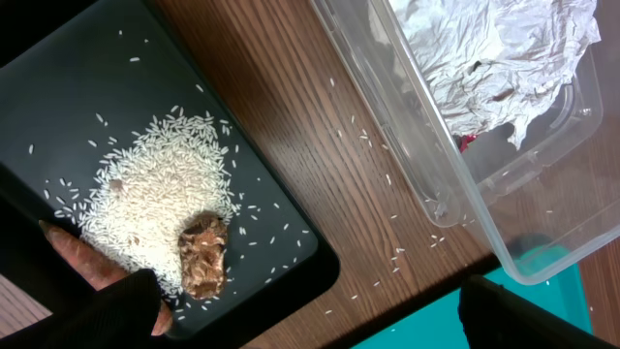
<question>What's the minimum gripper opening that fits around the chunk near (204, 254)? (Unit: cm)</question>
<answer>~3.4cm</answer>
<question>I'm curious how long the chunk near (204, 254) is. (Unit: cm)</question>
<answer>~7.1cm</answer>
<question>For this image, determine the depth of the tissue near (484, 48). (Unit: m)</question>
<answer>~0.222m</answer>
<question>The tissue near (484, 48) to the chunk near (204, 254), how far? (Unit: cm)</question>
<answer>~26.0cm</answer>
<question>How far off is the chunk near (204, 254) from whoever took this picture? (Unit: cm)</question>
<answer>~25.0cm</answer>
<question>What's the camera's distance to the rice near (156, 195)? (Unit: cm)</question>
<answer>~24.4cm</answer>
